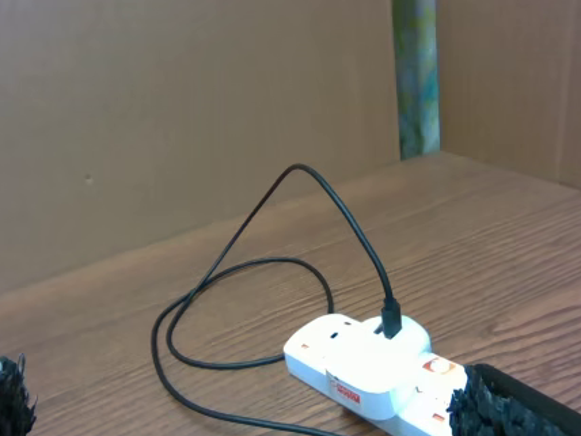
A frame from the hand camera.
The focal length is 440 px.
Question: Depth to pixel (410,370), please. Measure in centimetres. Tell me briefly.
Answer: That's 26.9 cm.

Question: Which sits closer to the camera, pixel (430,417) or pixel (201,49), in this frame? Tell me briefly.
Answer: That would be pixel (430,417).

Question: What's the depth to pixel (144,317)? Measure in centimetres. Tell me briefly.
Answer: Looks like 45.5 cm.

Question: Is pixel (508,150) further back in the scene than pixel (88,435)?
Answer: yes

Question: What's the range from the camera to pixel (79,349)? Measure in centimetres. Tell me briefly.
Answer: Depth: 42.1 cm.

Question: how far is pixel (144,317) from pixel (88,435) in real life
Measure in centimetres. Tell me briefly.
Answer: Around 14.7 cm, point to point.

